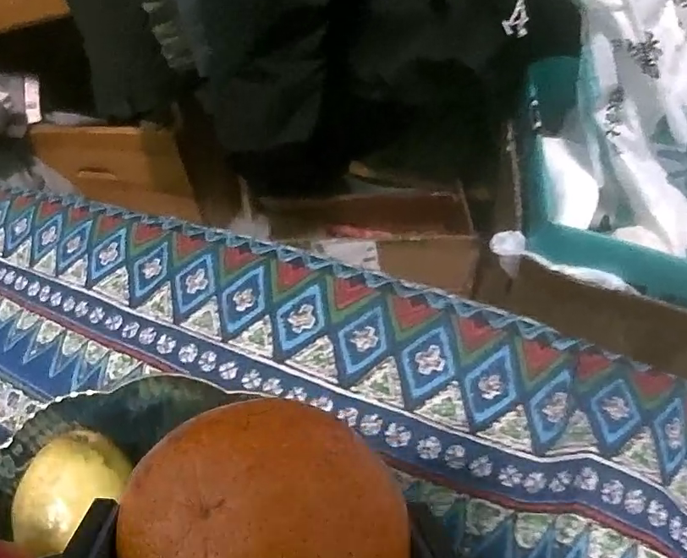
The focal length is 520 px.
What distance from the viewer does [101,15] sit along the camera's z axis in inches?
18.32

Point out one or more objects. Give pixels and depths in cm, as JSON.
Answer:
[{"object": "bumpy orange", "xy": [262, 553], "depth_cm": 8.0}]

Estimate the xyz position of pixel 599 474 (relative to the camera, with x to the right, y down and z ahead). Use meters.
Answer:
(0.115, 0.078, 0.196)

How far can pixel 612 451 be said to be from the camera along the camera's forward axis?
0.202m

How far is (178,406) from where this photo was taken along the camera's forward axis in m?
0.226

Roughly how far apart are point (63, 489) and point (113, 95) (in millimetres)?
481

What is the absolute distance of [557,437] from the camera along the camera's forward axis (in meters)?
0.230

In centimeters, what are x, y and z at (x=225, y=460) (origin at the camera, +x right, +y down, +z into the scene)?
(-2.1, 3.3, 9.0)

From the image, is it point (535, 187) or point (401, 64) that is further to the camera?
point (401, 64)

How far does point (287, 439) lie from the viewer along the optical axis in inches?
3.75

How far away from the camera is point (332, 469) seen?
9.3cm

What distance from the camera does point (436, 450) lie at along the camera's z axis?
23.9cm

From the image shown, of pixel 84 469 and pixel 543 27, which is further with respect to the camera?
pixel 543 27

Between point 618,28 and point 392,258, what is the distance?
37.3 centimetres

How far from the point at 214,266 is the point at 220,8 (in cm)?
24.1

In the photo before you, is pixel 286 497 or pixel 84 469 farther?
pixel 84 469

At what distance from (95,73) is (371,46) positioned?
0.304m

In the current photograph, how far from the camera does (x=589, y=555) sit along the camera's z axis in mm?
178
